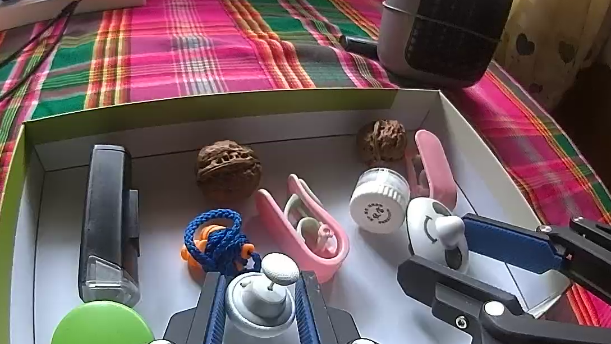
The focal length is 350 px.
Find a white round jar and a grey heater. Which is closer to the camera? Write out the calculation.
White round jar: at (378, 200), depth ≈ 14.7 cm
Grey heater: at (445, 4), depth ≈ 21.0 cm
Comparison: 14.7 < 21.0
Answer: white round jar
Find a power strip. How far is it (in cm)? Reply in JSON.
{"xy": [53, 1], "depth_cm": 26.6}
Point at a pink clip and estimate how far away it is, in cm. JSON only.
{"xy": [305, 231], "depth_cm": 14.4}
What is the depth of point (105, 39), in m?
0.25
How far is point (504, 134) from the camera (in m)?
0.25
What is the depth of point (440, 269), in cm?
11.8
